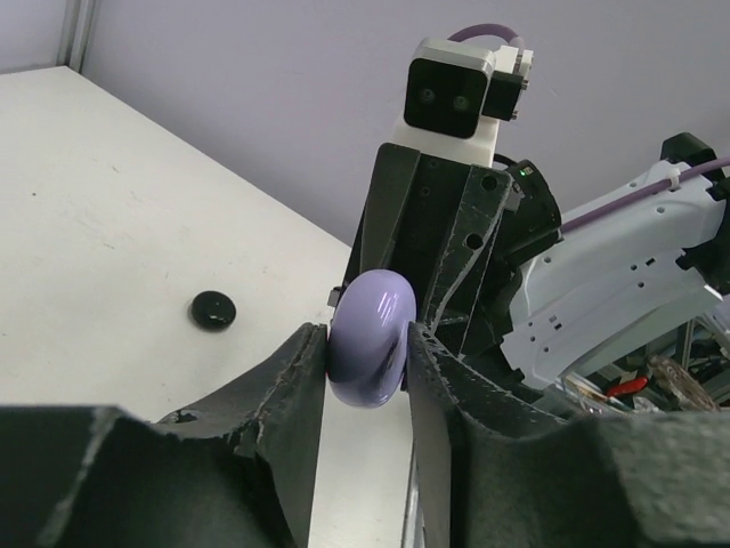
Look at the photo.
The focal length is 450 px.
Who is nearer to the camera, point (238,119) or point (351,437)?
Point (351,437)
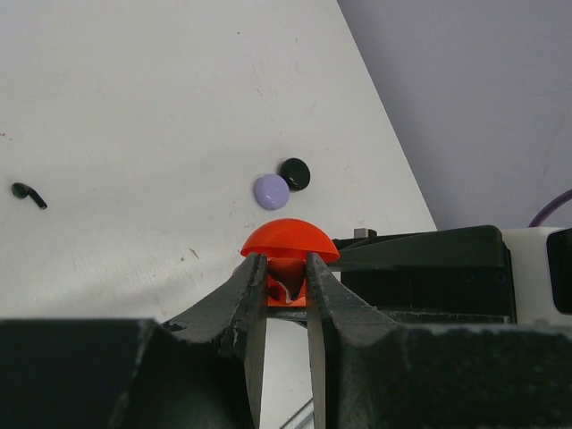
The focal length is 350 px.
Who is nearer to the camera, point (113,113) or point (282,199)?
Point (113,113)
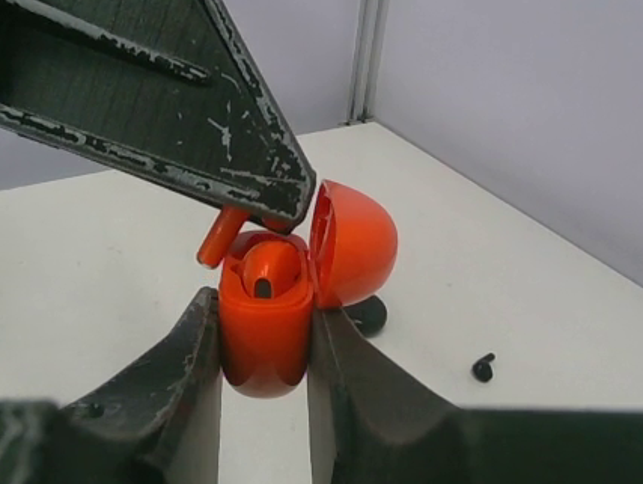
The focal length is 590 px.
Who is nearer to the camera, point (532,204) or point (350,434)?
Point (350,434)
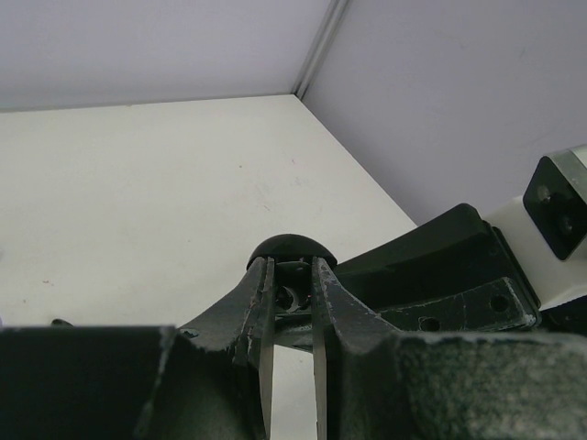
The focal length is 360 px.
Who is nearer to the camera, point (395,124) or point (4,112)?
Point (4,112)
